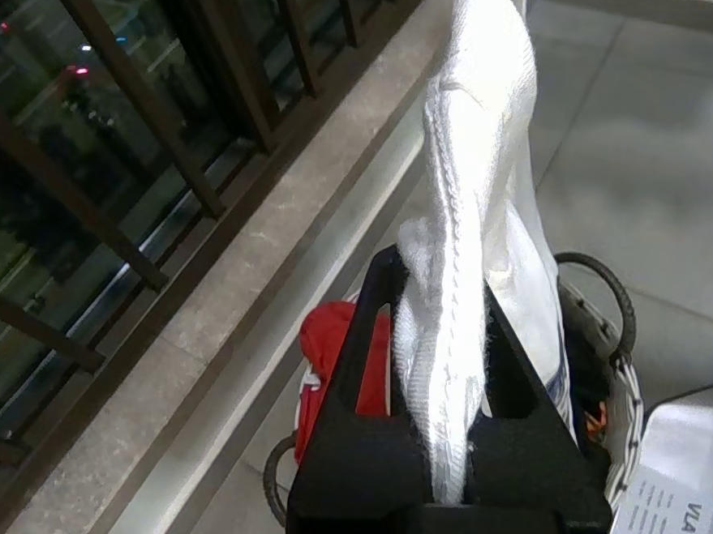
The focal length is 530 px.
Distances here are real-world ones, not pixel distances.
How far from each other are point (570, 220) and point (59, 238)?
847mm

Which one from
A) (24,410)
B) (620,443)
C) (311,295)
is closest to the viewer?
(620,443)

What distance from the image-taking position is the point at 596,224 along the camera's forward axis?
984 millimetres

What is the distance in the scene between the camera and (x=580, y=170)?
41.48 inches

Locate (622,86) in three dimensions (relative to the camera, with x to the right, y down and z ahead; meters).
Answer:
(0.589, -0.401, 1.149)

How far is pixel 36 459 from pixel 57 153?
379 mm

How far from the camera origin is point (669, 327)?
2.819 feet

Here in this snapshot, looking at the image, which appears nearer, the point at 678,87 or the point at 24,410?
the point at 24,410

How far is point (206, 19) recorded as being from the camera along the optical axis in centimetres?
63.7

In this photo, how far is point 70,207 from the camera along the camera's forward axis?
587 millimetres

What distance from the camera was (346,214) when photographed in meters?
0.887

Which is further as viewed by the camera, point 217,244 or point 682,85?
point 682,85

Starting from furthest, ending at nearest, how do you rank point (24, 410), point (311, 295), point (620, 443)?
point (311, 295), point (24, 410), point (620, 443)

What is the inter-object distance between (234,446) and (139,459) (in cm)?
21.2

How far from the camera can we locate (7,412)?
63.7 cm

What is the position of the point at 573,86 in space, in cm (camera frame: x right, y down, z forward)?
(48.9, -40.7, 117.3)

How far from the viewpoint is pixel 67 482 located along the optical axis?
67.0cm

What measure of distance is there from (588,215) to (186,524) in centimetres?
89.2

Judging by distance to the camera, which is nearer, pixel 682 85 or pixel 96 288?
pixel 96 288

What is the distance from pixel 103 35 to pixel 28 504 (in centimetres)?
57.5

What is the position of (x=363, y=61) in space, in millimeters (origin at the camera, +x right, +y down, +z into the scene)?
(13, -341, 878)

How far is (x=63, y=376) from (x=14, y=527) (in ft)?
0.622

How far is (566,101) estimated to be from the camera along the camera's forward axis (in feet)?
3.786
